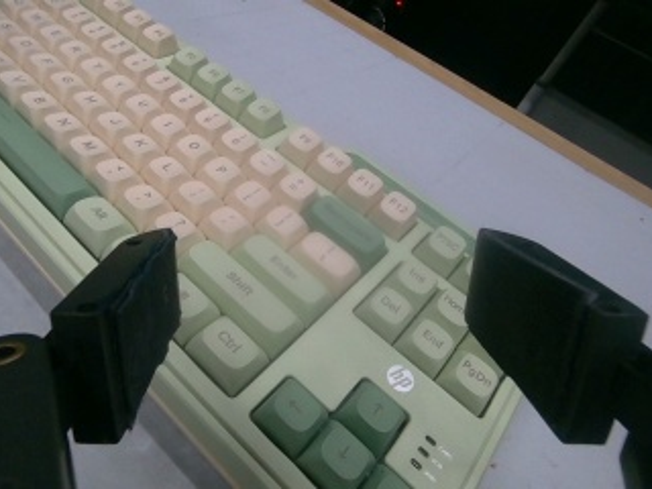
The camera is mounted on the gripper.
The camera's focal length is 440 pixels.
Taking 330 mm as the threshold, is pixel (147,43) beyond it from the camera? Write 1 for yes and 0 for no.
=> 0
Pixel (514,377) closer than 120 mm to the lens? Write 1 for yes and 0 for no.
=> 1
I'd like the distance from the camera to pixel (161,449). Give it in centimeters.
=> 14.0 cm
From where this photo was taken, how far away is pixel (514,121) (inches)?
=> 17.8 in
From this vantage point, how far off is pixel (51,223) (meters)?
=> 0.157 m
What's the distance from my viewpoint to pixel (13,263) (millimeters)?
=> 164 mm
